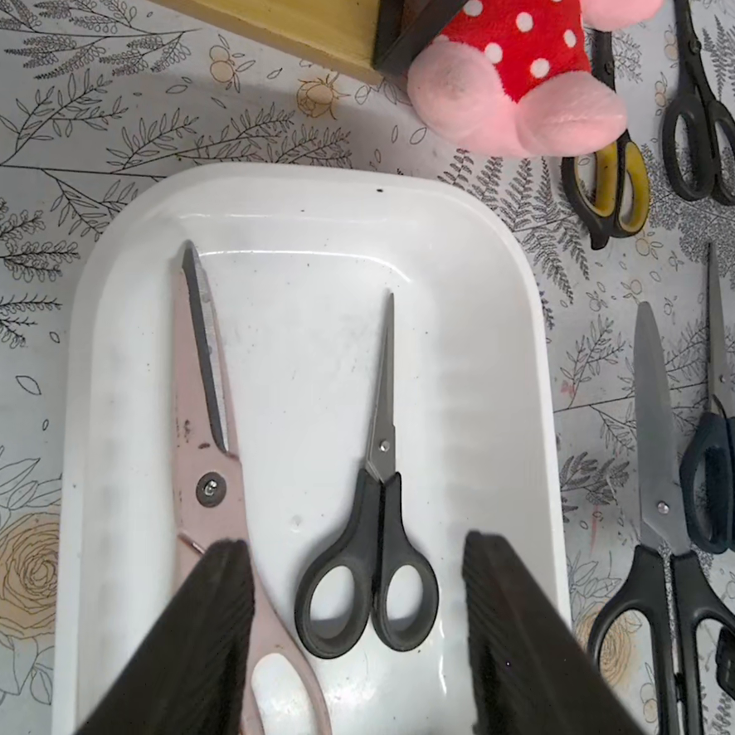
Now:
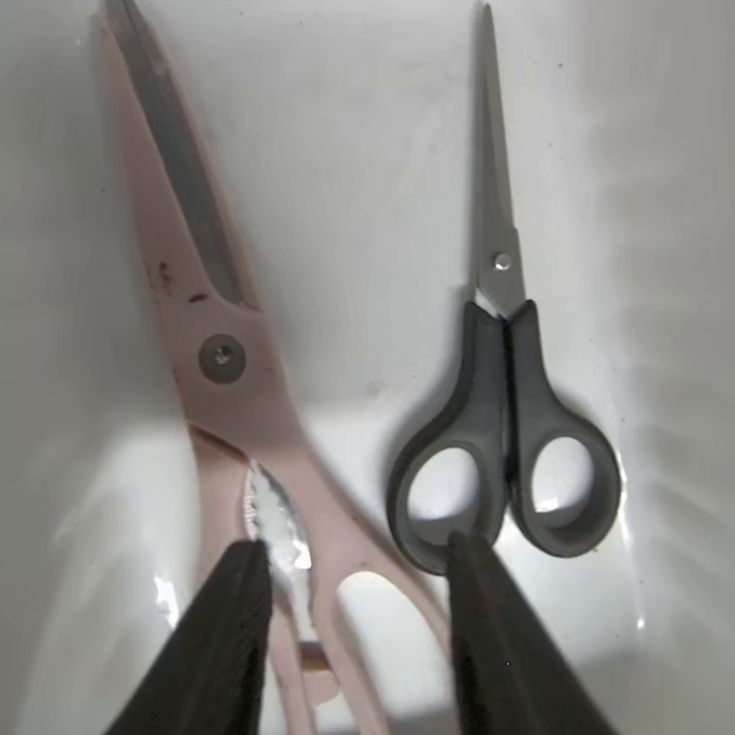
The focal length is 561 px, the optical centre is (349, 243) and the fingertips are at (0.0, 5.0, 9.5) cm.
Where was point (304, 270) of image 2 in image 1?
[267, 435]
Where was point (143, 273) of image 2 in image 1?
[172, 424]
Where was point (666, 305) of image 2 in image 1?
[470, 486]
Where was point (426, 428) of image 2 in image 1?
[326, 551]
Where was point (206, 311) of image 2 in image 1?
[207, 455]
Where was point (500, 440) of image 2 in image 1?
[371, 564]
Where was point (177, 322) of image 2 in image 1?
[187, 460]
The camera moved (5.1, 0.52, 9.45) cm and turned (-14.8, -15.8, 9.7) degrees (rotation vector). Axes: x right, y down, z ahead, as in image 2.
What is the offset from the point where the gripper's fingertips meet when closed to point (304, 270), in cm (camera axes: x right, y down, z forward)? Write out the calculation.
Same point in image 1: (267, 435)
Lens distortion: small
Without the rotation = (267, 435) rotated by (14.8, 15.8, -9.7) degrees = (443, 281)
Parallax in x = 443 - 304 = 139 px
Pixels from centre = 443 - 349 = 94 px
Depth = (focal length × move right - pixels from centre × move ahead) / parallax = (561 × 5.1 - 94 × 9.45) / 139 = (2861.1 - 888.3) / 139 = 1972.8 / 139 = 14.2 cm
Right of the camera = (x - centre x) × depth / focal length = (304 - 349) × 14.2 / 561 = -1.1 cm
Down from the camera = (y - centre y) × depth / focal length = (270 - 243) × 14.2 / 561 = 0.7 cm
Offset = (right, down, depth) - fingertips = (-1.1, 0.7, 14.2) - (0.0, 5.0, 9.5) = (-1.1, -4.3, 4.7) cm
Between the fingers? no
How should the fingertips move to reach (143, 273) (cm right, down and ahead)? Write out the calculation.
Same point in image 1: (172, 424)
Lens distortion: small
Without the rotation = (172, 424) rotated by (14.8, 15.8, -9.7) degrees = (355, 281)
Parallax in x = 355 - 143 = 212 px
Pixels from centre = 355 - 349 = 6 px
Depth = (focal length × move right - pixels from centre × move ahead) / parallax = (561 × 5.1 - 6 × 9.45) / 212 = (2861.1 - 56.7) / 212 = 2804.4 / 212 = 13.2 cm
Right of the camera = (x - centre x) × depth / focal length = (143 - 349) × 13.2 / 561 = -4.8 cm
Down from the camera = (y - centre y) × depth / focal length = (273 - 243) × 13.2 / 561 = 0.7 cm
Offset = (right, down, depth) - fingertips = (-4.8, 0.7, 13.2) - (0.0, 5.0, 9.5) = (-4.8, -4.3, 3.7) cm
Between the fingers? no
